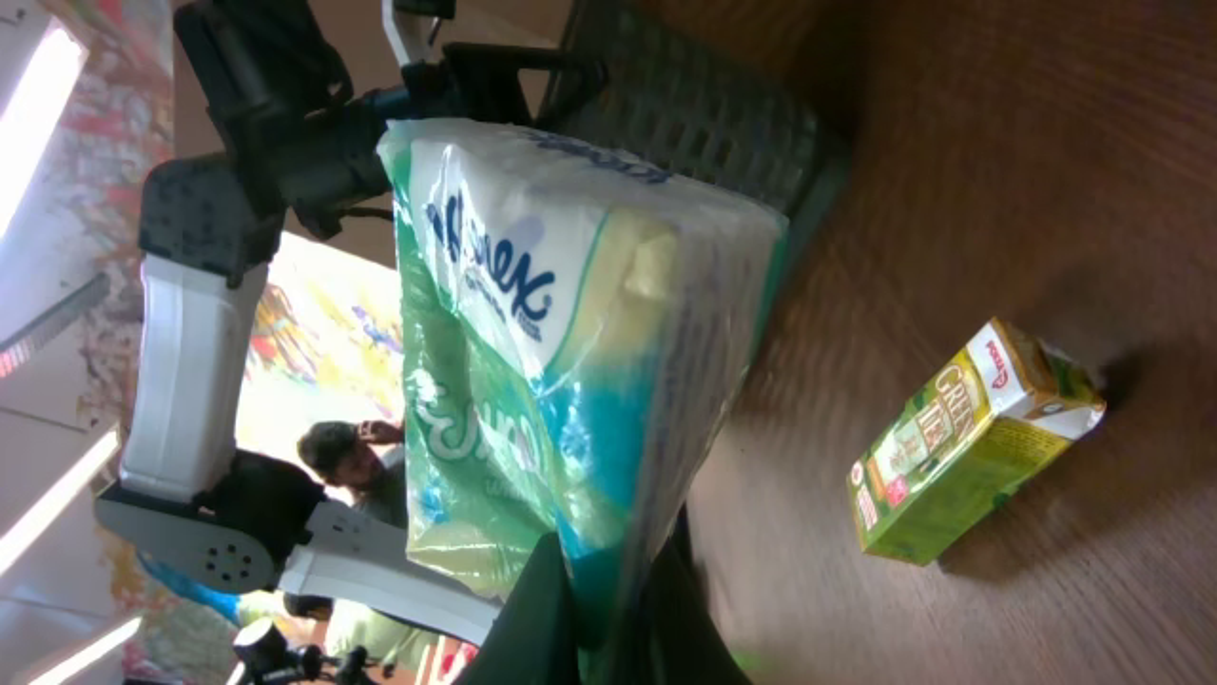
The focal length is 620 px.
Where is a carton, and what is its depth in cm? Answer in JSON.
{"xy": [1008, 406], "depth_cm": 26.3}
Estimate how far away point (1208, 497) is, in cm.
23.1
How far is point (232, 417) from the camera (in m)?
0.45
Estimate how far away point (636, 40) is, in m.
0.52
